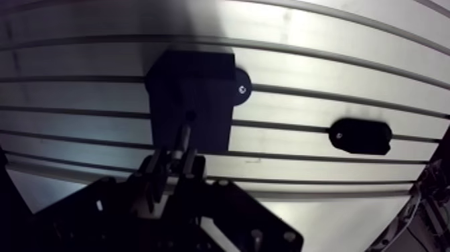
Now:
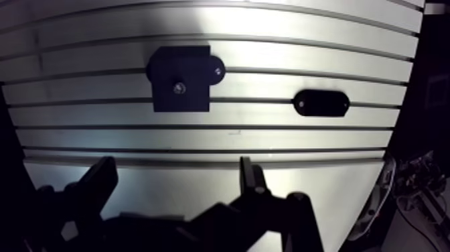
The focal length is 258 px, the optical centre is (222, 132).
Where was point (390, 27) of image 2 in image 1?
[449, 52]
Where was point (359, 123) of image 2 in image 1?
[394, 157]
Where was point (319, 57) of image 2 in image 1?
[369, 81]
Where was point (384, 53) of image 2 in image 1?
[436, 81]
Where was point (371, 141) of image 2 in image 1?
[402, 175]
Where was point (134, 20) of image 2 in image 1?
[132, 12]
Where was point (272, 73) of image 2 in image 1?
[309, 95]
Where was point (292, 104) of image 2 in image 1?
[327, 134]
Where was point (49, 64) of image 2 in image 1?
[26, 63]
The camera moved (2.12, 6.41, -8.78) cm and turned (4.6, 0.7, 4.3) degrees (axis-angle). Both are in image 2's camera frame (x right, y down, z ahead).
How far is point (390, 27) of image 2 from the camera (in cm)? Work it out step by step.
Match in image 1: (449, 52)
Lens distortion: too large to triangulate
Depth by eye: about 34.6 cm
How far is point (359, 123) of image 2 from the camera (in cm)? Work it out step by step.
Match in image 1: (394, 157)
Lens distortion: too large to triangulate
Depth by eye: about 43.9 cm
